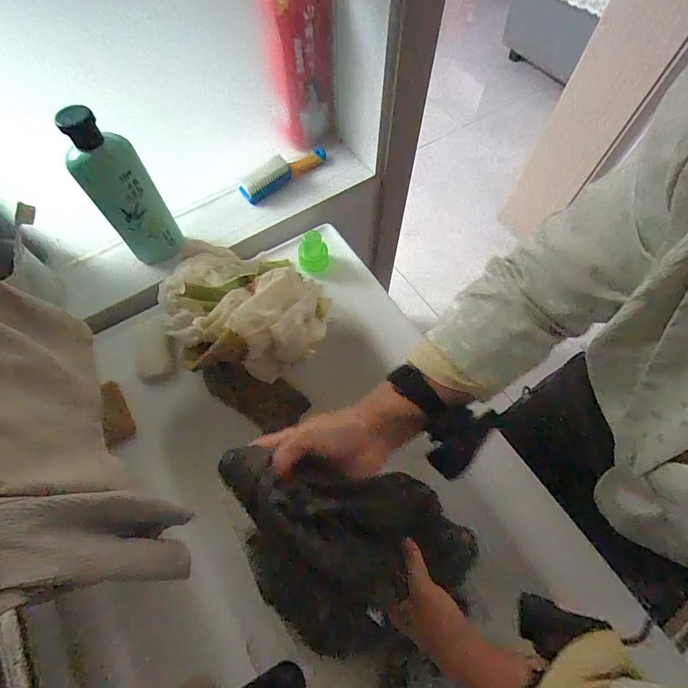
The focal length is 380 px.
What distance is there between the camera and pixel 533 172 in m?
1.31

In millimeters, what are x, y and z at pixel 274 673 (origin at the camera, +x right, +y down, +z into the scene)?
(-50, 237, 276)

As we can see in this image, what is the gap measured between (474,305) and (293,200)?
383 mm

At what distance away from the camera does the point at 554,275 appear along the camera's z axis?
305 millimetres

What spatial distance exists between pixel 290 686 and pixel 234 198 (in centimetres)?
60.6

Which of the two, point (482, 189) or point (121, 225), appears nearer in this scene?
point (121, 225)

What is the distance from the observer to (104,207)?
18.35 inches

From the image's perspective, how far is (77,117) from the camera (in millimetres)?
384

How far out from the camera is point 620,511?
0.45 meters

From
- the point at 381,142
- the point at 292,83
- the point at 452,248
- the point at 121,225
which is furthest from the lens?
the point at 452,248

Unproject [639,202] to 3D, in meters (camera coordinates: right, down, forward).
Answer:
(0.168, -0.081, 0.218)

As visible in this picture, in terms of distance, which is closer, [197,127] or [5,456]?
[5,456]

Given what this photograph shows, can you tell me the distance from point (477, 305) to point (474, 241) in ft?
4.61

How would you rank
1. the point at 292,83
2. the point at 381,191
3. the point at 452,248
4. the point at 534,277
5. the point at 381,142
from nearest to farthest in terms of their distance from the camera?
the point at 534,277 < the point at 292,83 < the point at 381,142 < the point at 381,191 < the point at 452,248

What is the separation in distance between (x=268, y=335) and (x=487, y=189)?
1613 mm

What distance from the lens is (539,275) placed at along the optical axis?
12.34 inches

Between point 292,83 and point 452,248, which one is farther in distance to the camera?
point 452,248

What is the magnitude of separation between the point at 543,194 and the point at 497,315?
1.35m

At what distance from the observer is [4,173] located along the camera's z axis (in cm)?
67.2

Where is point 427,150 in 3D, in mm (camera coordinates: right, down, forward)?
(361, -837, 1655)

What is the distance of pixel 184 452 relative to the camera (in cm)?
49.8

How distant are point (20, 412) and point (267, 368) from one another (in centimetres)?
24.4

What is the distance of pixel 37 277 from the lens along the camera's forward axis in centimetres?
49.9
